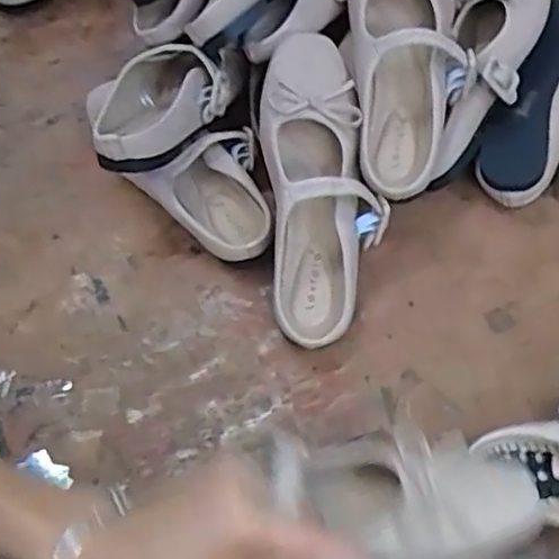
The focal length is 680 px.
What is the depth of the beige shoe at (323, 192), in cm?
52.3
